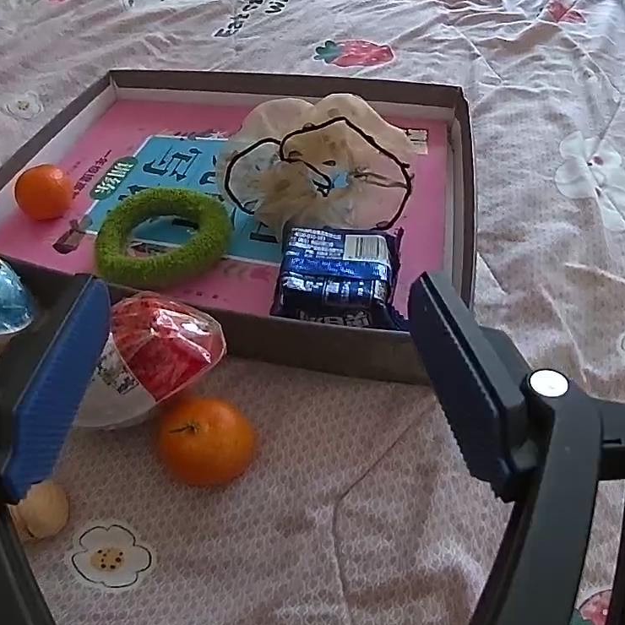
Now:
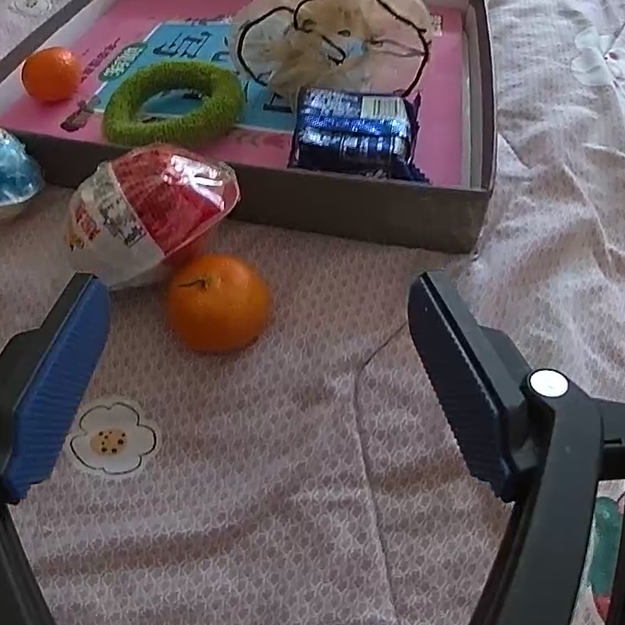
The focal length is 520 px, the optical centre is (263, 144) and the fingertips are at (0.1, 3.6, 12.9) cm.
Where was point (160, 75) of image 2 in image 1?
[150, 203]
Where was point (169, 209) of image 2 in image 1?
[159, 362]
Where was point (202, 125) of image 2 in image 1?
[190, 261]
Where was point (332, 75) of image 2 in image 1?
[317, 206]
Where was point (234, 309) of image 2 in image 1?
[221, 449]
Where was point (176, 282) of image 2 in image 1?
[167, 426]
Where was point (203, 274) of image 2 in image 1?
[192, 420]
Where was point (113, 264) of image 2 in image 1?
[107, 411]
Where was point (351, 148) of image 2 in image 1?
[333, 293]
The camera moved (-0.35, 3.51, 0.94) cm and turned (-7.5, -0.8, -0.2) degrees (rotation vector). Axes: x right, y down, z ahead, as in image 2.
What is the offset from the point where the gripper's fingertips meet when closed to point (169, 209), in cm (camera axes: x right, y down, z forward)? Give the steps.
Match in image 1: (159, 362)
Lens distortion: too large to triangulate
Depth ≈ 18.4 cm
Right of the camera = (x - centre x) × depth / focal length = (169 - 263) × 18.4 / 520 = -3.3 cm
Down from the camera = (y - centre y) × depth / focal length = (209 - 144) × 18.4 / 520 = 2.3 cm
From the fingertips = (right, down, depth) - fingertips = (-3.3, 2.3, 18.4) - (0.1, 3.6, 12.9) = (-3.4, -1.3, 5.5) cm
Between the fingers? no
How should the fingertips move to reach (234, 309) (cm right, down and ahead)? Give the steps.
Match in image 1: (221, 449)
Lens distortion: too large to triangulate
Depth ≈ 17.7 cm
Right of the camera ≈ -1.0 cm
Down from the camera ≈ 5.8 cm
From the fingertips = (right, down, depth) - fingertips = (-1.0, 5.8, 17.7) - (0.1, 3.6, 12.9) = (-1.1, 2.2, 4.8) cm
Between the fingers? no
